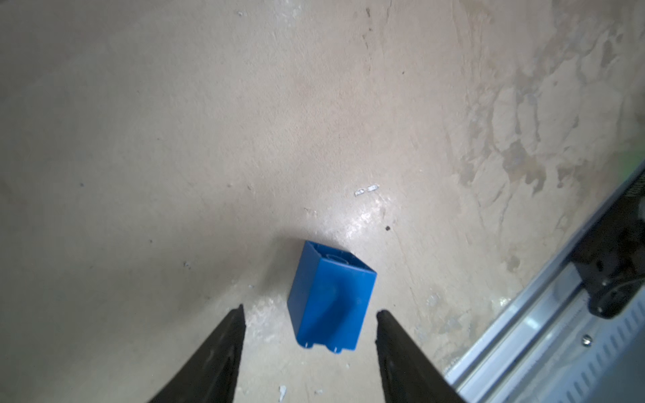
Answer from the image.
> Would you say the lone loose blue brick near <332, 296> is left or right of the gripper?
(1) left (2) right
2
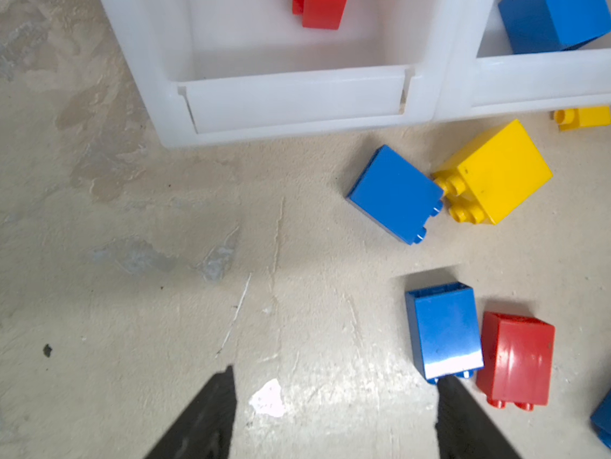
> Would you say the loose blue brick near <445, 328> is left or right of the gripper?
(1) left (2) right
2
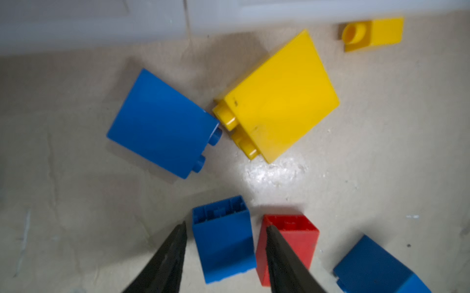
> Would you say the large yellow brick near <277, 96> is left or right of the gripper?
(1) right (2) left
1
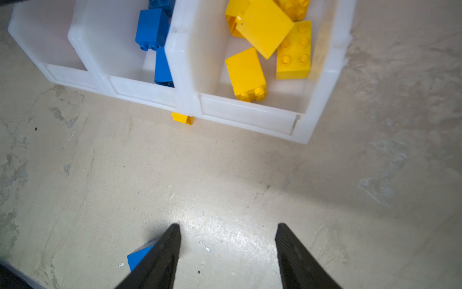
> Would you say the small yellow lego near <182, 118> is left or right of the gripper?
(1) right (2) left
2
